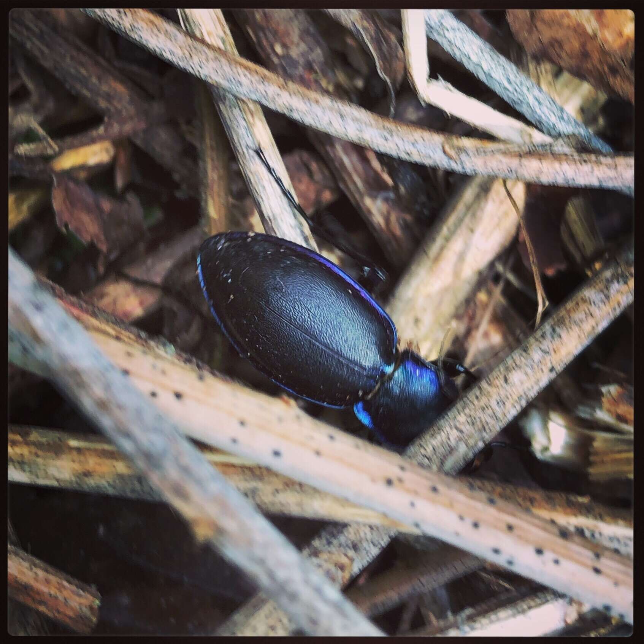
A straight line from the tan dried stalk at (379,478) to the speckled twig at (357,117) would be 3 cm long.
